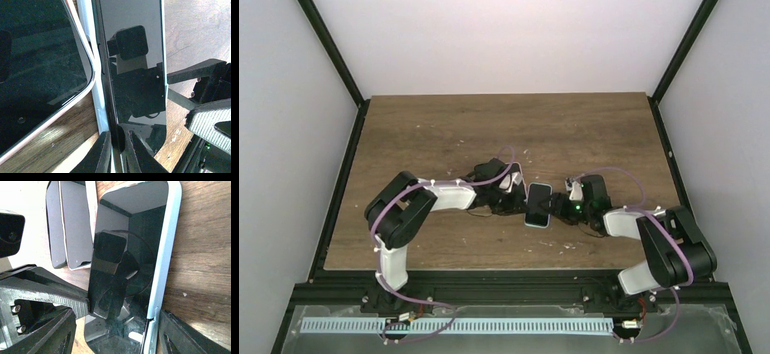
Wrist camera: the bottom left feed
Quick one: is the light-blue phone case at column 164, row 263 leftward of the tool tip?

no

